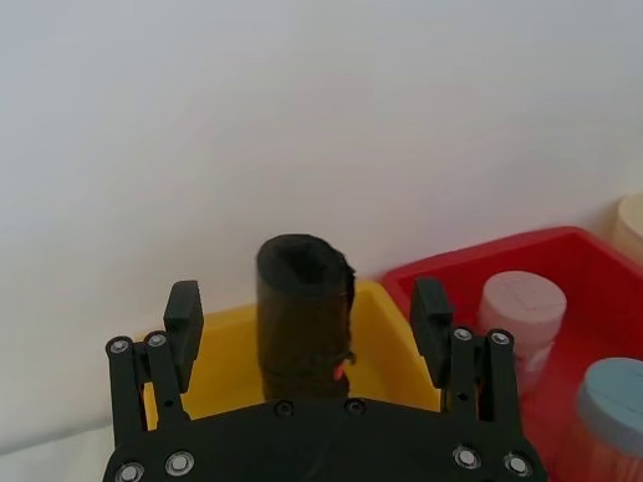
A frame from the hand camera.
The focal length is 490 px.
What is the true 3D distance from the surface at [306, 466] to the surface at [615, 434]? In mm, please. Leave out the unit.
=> 222
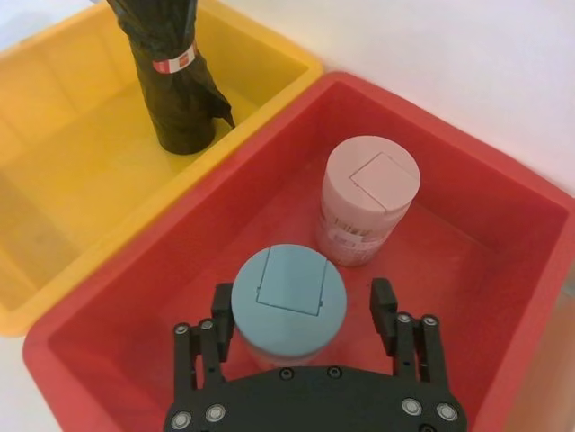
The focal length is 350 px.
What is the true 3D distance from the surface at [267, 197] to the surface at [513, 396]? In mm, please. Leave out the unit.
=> 178
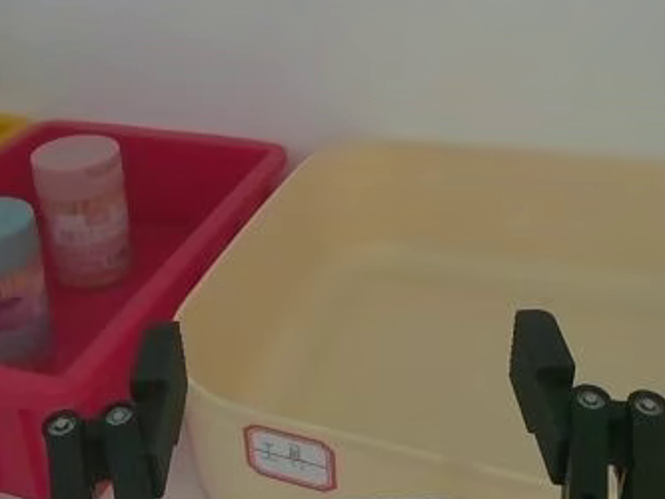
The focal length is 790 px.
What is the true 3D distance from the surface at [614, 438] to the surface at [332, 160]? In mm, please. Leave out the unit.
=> 320
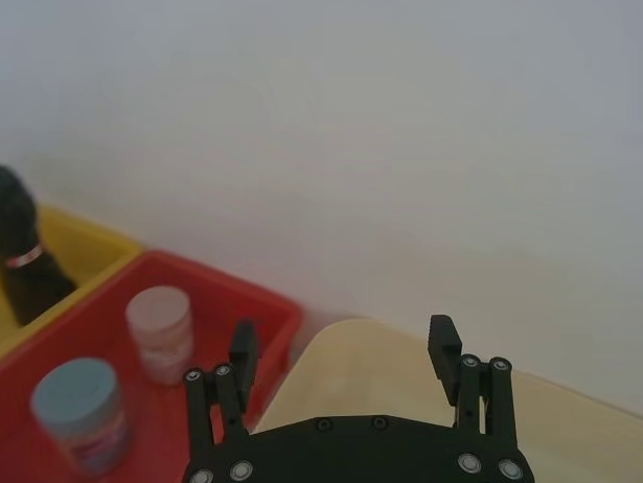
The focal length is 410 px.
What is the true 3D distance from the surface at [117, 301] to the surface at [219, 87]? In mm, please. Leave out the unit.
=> 222
